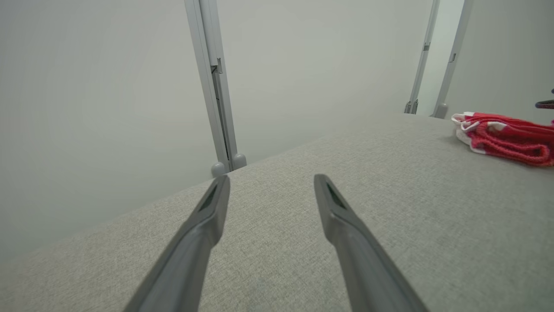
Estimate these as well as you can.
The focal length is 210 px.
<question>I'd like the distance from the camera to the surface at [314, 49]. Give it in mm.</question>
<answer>Close to 643 mm.</answer>
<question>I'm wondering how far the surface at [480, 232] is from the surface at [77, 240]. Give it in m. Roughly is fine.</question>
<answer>Approximately 0.43 m.</answer>
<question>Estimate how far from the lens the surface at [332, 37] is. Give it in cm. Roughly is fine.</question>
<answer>Around 66 cm.</answer>
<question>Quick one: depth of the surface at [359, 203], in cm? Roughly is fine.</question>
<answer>It's roughly 25 cm from the lens.</answer>
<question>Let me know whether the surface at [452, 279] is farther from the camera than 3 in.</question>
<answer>yes</answer>
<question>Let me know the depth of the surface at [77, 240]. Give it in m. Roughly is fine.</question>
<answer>0.23 m, roughly.</answer>
